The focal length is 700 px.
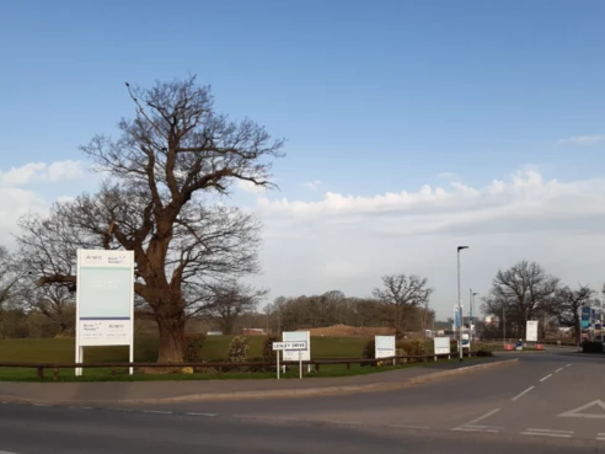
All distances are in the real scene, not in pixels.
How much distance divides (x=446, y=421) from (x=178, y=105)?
23.5 metres

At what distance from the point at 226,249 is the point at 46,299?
1963 cm

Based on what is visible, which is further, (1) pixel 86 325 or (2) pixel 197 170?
(2) pixel 197 170

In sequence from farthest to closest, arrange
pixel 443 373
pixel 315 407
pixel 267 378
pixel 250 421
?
pixel 443 373 > pixel 267 378 > pixel 315 407 > pixel 250 421

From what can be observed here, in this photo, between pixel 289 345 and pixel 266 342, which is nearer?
pixel 289 345

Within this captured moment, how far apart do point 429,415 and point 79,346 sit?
15.3m

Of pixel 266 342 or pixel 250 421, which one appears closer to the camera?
pixel 250 421

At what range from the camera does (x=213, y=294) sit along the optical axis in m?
36.4

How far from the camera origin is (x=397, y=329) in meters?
78.1

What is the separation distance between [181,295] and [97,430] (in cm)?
2232

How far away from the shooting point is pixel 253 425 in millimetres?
13805

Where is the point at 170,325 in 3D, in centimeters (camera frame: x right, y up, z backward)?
(-634, -472, -3386)

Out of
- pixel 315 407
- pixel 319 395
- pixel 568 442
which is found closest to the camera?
pixel 568 442

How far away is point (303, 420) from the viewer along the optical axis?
14.6 m

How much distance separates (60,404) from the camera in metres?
18.8

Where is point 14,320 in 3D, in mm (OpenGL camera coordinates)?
(-32717, -10612, -80641)

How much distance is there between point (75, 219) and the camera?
3448 cm

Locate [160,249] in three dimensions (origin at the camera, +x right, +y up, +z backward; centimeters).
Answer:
(-686, -107, -3412)

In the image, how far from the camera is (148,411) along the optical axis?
657 inches

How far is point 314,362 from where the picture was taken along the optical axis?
93.3 ft

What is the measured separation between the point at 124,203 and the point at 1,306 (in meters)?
50.7

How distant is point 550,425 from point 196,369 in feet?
66.1

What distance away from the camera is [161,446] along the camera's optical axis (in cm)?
1101
